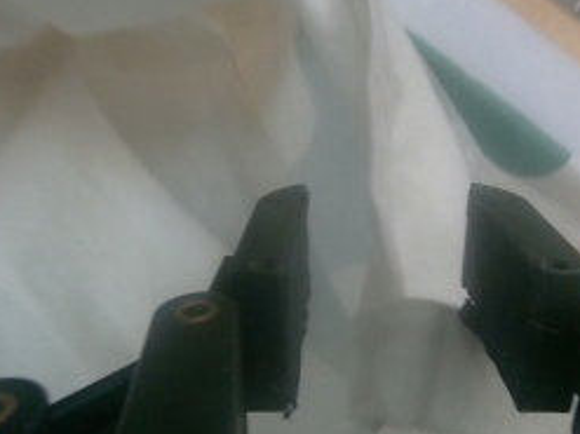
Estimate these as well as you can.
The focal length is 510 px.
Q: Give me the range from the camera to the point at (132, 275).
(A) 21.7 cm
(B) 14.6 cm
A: A
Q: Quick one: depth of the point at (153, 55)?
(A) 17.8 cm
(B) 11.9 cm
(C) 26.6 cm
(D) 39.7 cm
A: C
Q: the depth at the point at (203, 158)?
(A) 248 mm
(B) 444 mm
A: A
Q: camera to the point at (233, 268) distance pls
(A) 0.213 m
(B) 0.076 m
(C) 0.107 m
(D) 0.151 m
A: B
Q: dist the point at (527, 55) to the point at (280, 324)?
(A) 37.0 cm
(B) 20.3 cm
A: A
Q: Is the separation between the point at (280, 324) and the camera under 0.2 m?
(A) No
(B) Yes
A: B
